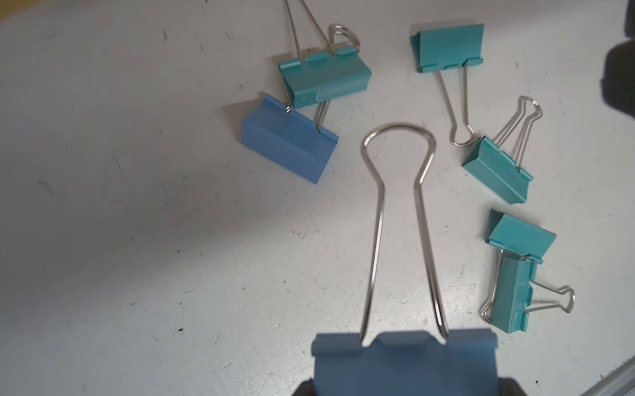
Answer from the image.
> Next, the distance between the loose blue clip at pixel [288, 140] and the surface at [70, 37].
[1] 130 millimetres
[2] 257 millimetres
[1]
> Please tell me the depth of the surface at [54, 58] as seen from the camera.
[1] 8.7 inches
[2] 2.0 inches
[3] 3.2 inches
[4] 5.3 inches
[1]
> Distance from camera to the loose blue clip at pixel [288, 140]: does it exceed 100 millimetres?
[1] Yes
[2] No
[1]
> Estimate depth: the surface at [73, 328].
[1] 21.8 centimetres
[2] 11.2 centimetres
[1]
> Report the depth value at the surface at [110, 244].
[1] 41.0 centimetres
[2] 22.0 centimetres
[2]
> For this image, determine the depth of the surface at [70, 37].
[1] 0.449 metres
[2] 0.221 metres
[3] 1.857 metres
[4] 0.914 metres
[2]
